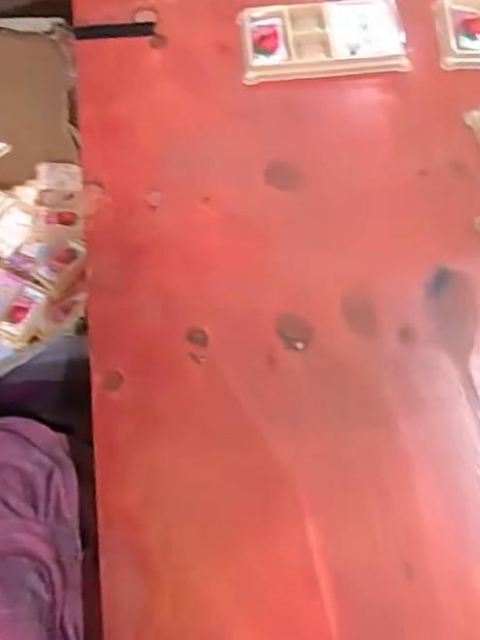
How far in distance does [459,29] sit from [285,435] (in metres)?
0.364

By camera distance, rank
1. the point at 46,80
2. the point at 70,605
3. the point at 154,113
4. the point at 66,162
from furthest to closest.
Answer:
the point at 66,162 > the point at 46,80 > the point at 154,113 > the point at 70,605

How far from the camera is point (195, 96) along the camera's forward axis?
1.479ft

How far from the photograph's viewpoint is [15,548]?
361 millimetres

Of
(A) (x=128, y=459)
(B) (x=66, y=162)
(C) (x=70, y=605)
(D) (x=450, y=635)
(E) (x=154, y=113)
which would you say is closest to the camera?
(D) (x=450, y=635)

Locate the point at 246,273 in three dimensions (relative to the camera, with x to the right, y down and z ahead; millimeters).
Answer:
(7, -33, 377)

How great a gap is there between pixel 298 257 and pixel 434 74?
204mm

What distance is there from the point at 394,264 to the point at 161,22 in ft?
0.996

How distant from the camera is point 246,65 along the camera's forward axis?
17.13 inches

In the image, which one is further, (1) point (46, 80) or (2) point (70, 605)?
(1) point (46, 80)

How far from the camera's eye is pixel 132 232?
395 mm

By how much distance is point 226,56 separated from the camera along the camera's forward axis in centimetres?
45.4

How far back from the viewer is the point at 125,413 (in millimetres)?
351

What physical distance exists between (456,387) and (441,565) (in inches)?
3.90

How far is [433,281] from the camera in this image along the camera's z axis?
0.365m

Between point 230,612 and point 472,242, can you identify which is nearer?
point 230,612

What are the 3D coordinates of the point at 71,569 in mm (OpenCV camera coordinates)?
(-103, 156, 386)

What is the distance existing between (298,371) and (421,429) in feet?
0.265

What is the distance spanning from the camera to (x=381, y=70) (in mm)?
430

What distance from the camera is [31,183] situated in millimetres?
779

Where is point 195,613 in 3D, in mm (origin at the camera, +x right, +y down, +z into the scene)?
(-20, 149, 305)

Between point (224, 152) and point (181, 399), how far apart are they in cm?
19.1

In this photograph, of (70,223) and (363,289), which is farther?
(70,223)
